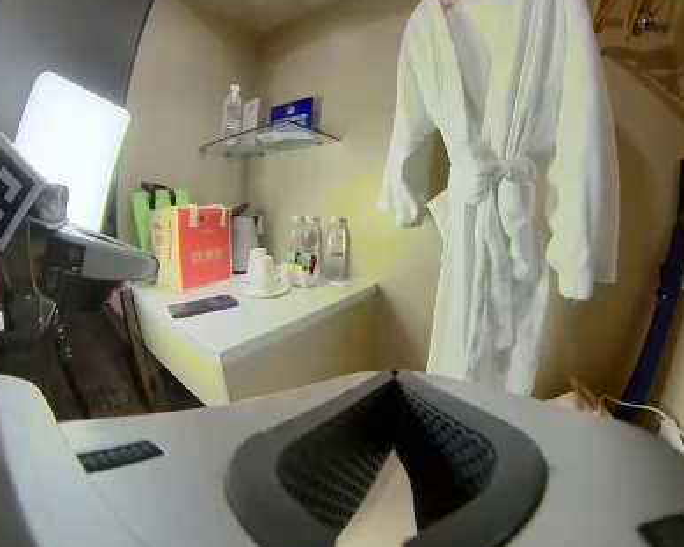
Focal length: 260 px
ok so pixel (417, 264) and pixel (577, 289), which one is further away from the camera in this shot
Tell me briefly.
Pixel (417, 264) is the farther one.
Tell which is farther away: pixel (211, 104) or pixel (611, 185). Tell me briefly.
My answer is pixel (211, 104).
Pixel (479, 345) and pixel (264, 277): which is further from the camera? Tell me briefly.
Pixel (264, 277), by depth.
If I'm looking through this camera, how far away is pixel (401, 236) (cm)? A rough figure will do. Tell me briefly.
About 81 centimeters from the camera.
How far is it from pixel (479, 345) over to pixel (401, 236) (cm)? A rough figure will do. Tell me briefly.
approx 48 centimeters
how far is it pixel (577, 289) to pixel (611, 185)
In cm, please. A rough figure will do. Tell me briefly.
The distance is about 16 centimeters.
